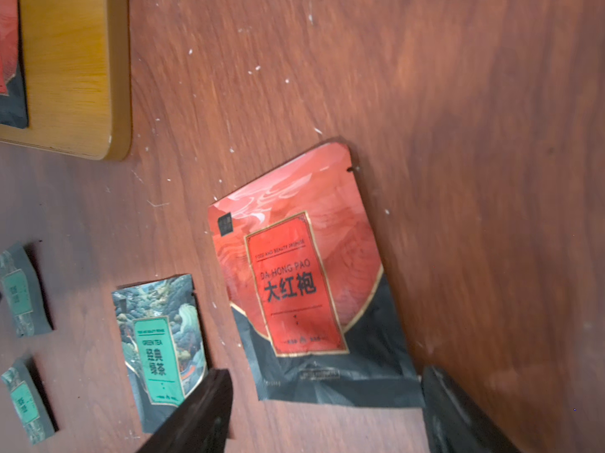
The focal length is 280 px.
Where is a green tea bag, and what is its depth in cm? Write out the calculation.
Pixel: (15, 269)
Edges: (10, 247), (34, 334)
Apparent span = sqrt((34 - 10)**2 + (334 - 247)**2) = 90 px
Physical span ~ 7.7 cm
Depth = focal length * physical span / apparent span = 280 * 7.7 / 90 = 24.0 cm
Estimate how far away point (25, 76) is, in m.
0.18
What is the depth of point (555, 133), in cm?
7.4
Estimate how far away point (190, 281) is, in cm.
14.8
